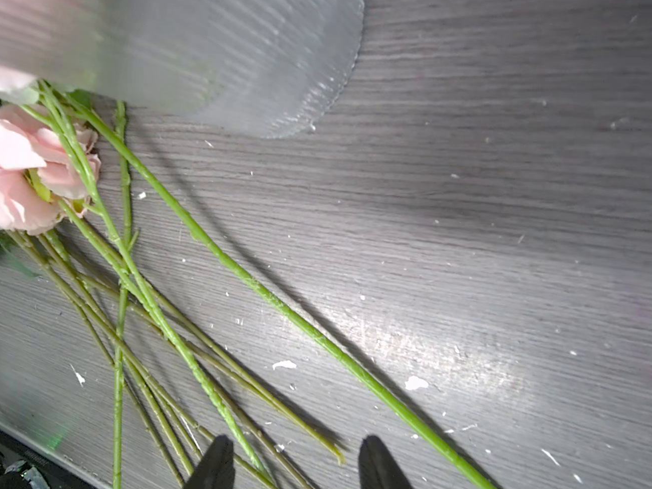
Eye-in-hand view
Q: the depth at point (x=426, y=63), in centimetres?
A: 14.6
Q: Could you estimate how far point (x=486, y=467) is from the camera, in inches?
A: 6.8
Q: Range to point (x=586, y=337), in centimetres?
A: 14.8
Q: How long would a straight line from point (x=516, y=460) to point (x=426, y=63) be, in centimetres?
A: 17.7
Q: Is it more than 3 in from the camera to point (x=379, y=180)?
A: Yes
